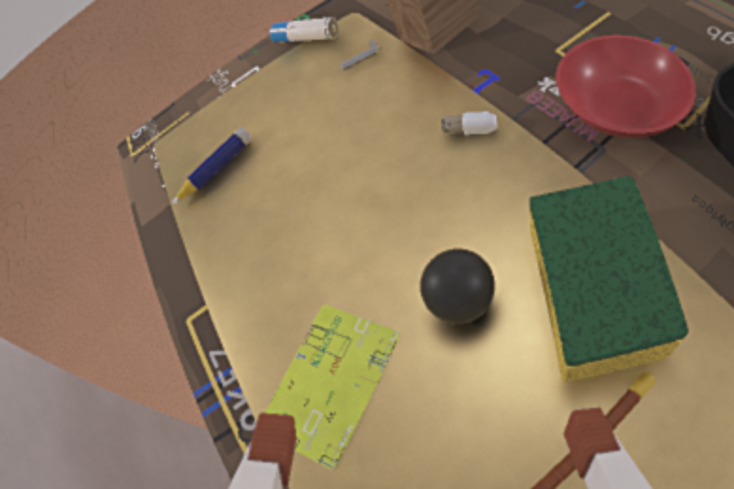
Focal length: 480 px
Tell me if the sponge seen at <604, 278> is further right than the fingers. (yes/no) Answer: yes
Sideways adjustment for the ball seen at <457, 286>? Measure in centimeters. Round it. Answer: 2 cm right
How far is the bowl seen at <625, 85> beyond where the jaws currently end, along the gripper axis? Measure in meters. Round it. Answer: 0.23 m
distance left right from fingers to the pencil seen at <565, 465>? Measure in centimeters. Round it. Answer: 7 cm right
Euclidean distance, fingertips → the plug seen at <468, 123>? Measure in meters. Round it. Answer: 0.24 m
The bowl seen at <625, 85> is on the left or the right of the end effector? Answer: right
